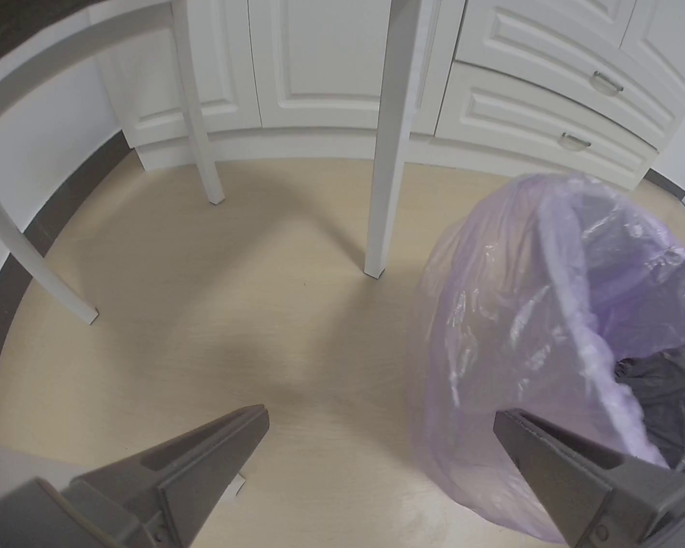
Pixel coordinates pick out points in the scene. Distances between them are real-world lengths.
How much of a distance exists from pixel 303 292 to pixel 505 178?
624mm

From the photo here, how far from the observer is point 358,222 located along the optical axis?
45.5 centimetres

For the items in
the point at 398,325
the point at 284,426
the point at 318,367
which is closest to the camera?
the point at 284,426

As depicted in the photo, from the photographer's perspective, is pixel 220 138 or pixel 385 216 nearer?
pixel 385 216

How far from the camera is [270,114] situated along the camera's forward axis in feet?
1.67

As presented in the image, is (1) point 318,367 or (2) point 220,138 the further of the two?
(2) point 220,138

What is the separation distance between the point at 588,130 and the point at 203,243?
0.95 m

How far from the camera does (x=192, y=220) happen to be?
1.542 ft

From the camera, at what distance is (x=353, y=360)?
0.30m

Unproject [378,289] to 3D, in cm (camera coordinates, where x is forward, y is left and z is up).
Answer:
(36.2, -5.1, -2.2)

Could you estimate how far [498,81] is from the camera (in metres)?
0.40

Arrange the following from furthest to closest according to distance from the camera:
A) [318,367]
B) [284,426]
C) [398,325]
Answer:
[398,325], [318,367], [284,426]

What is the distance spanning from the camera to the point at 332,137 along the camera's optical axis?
55.9cm

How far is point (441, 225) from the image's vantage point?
17.78 inches

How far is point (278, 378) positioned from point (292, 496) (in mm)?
134

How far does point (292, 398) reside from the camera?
27.0cm

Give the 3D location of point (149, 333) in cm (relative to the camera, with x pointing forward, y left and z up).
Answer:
(32.1, 29.1, -8.3)

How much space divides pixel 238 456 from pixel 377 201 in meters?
0.26

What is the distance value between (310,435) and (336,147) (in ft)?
1.94

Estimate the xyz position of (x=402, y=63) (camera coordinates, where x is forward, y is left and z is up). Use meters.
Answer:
(0.159, -0.041, 0.167)

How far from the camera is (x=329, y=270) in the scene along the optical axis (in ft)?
1.26

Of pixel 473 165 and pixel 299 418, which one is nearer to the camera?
pixel 299 418

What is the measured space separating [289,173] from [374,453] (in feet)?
1.85
